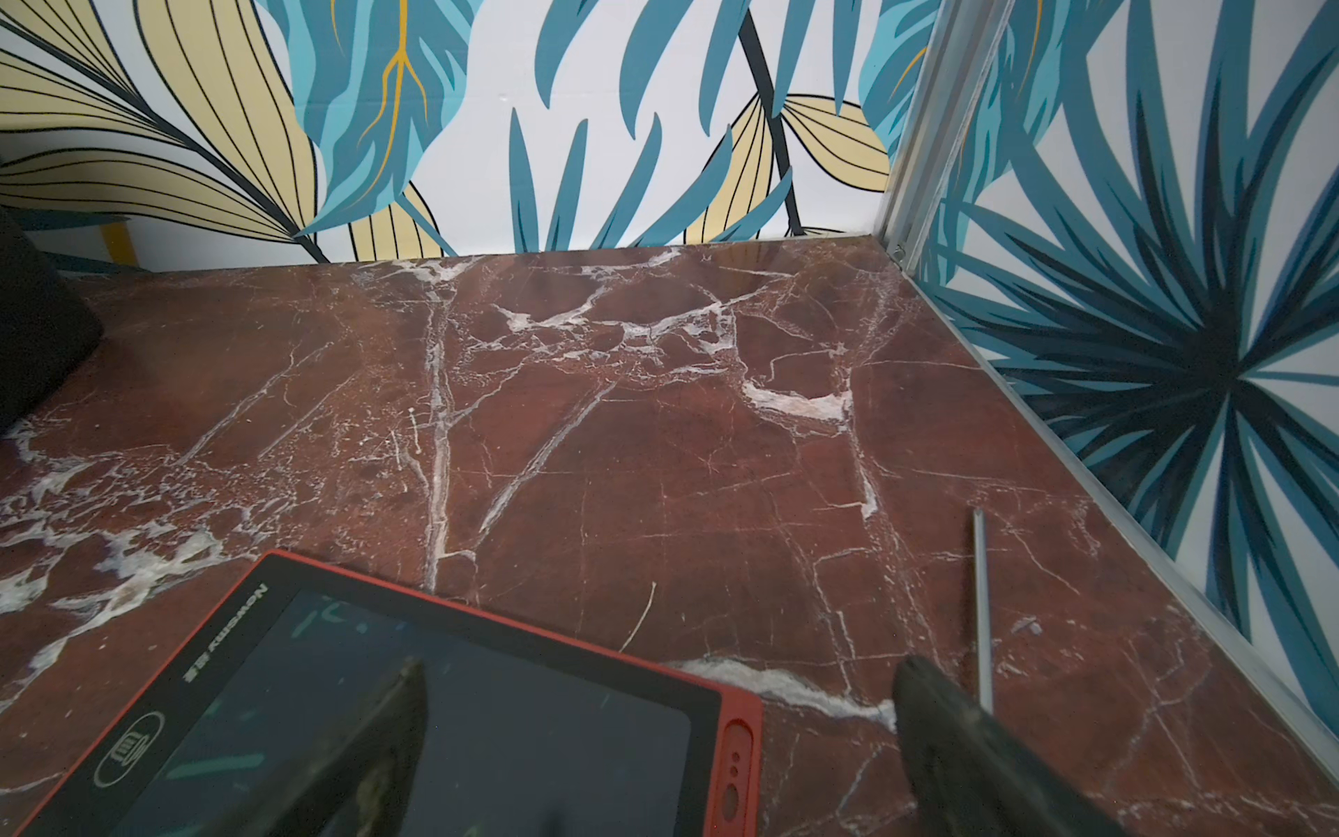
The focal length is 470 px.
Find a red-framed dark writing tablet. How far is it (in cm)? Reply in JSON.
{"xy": [406, 675], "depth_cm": 8.9}
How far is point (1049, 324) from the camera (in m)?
0.323
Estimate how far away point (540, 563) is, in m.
0.213
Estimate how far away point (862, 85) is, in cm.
38.5
